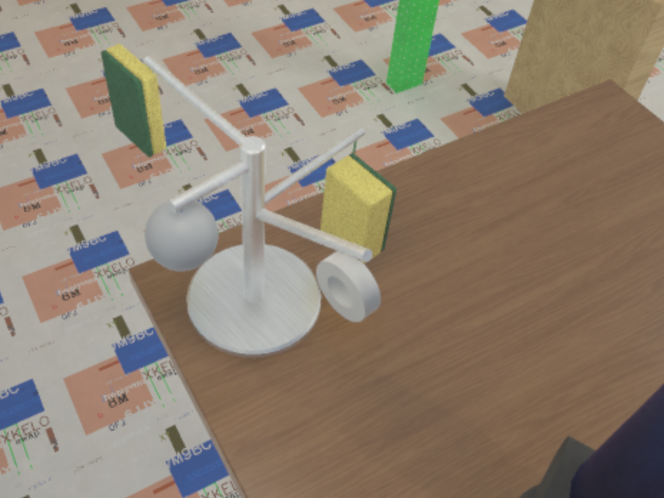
Depth-wise, the sponge @ <135, 99> or the ball @ <181, 236>: which comes first?

ball

Which one is closer up, the point at <594, 88> or the point at <7, 225>?

point at <594, 88>

Where along the depth axis is the point at <316, 149>, counting from the camera? Report lengths in centimeters. Roughly is fine.

235

Determine the distance from the point at <286, 375> to the ball @ <181, 236>. Report lengths in centimeters. Roughly is fine.

23

Are the camera and the point at <100, 27> separated by more than 400 centimetres?

no

Report the point-to-point distance between the sponge @ <135, 99> and the point at <435, 165>. Report lengths in centimeters. Roughly is fine.

43

Which object lies further away from the lens, the point at <537, 322> or the point at <435, 165>?

point at <435, 165>

